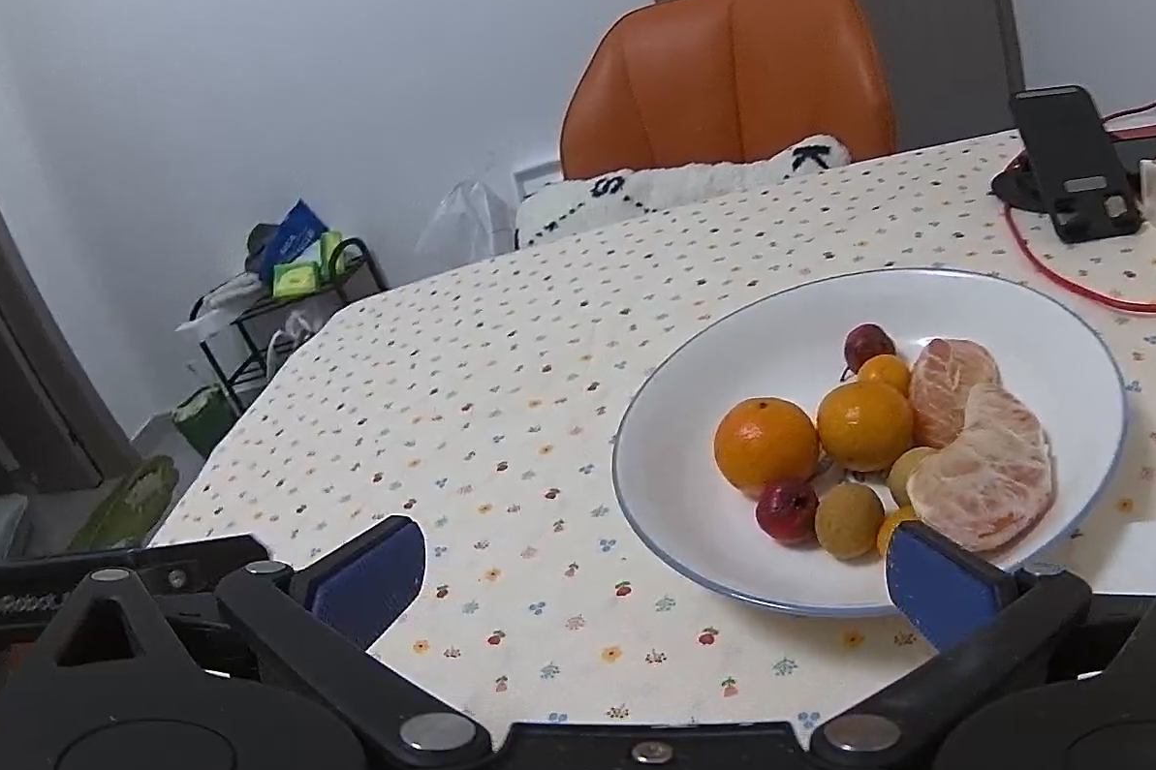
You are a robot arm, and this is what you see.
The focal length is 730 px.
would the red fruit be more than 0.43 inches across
Yes
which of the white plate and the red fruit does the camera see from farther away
The white plate
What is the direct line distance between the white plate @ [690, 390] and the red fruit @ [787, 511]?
3.7 inches
